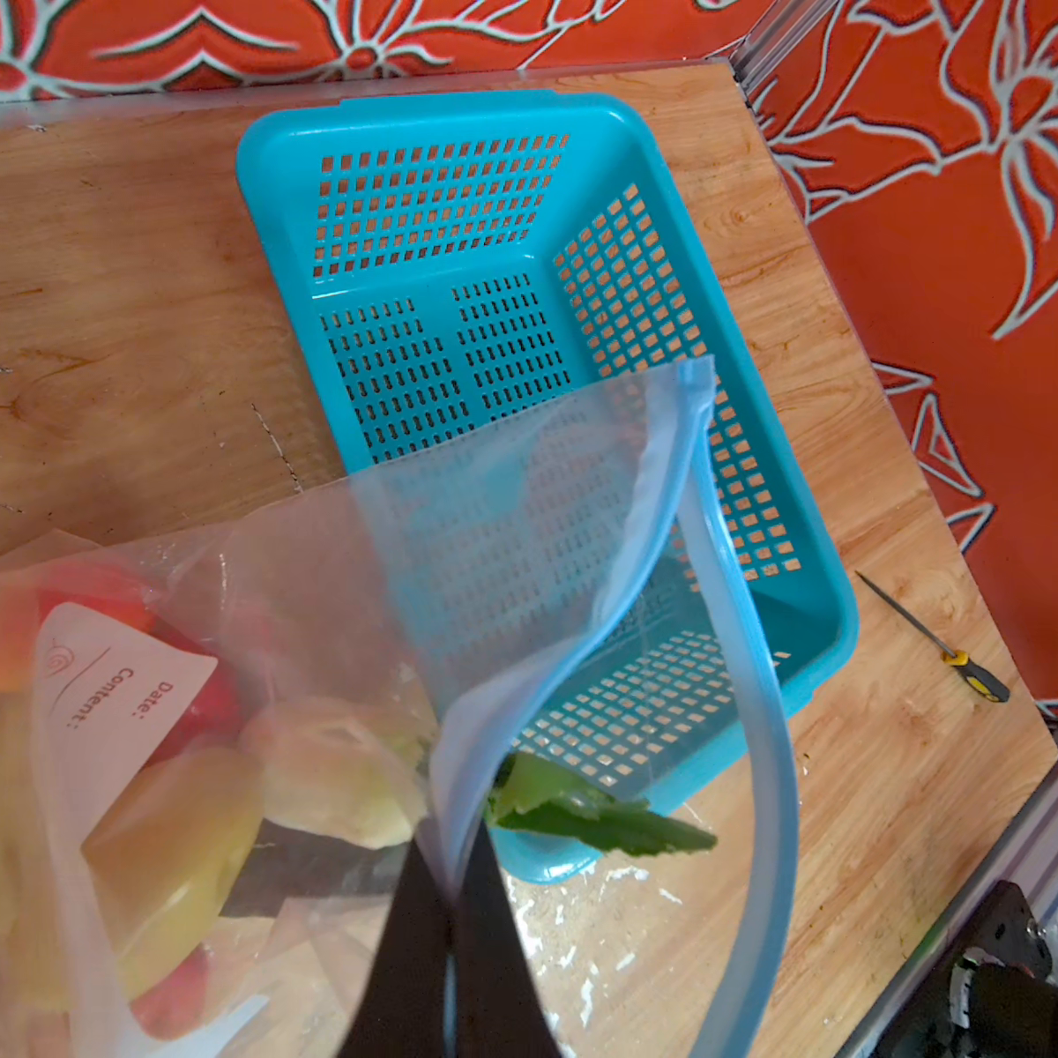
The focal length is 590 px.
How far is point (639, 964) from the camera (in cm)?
36.7
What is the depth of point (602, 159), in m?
0.388
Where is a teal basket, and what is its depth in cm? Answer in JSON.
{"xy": [487, 258], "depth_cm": 43.2}
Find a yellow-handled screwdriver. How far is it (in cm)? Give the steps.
Location: (974, 674)
Edges: (868, 587), (1006, 701)
Span in pixels = √((1006 - 868)² + (701 - 587)²) = 179 px
Actual span ≈ 16.2 cm
Depth = focal length × actual span / span in pixels = 590 × 16.2 / 179 = 53.4 cm
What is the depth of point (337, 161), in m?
0.310
